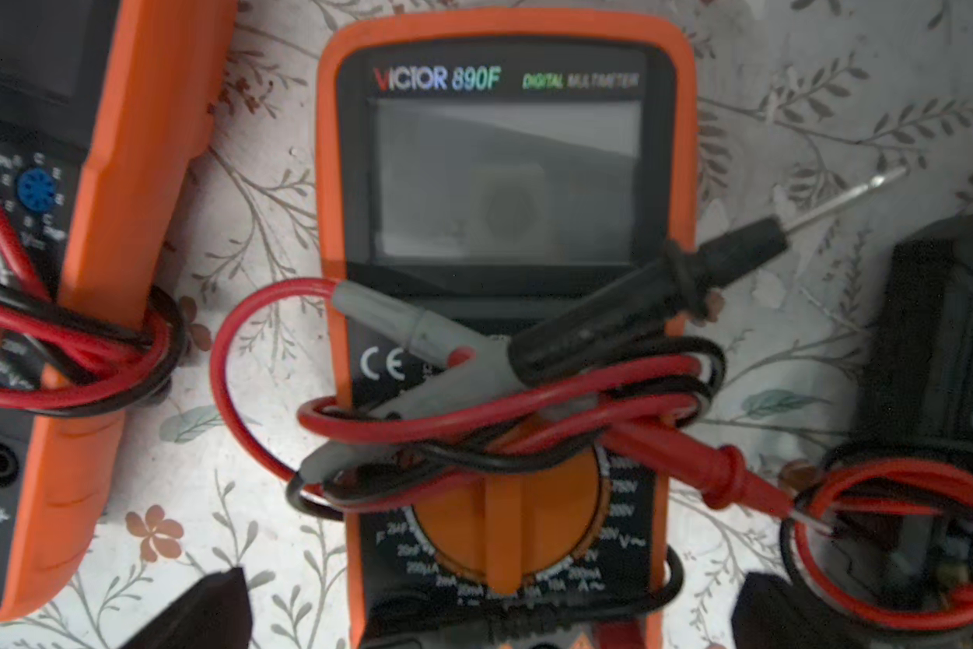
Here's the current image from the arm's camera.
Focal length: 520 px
The along-axis distance from the fingertips to the orange multimeter at [507, 187] works out to six centimetres.
The horizontal and vertical correction to target the orange multimeter at [507, 187] is zero centimetres right and six centimetres up.
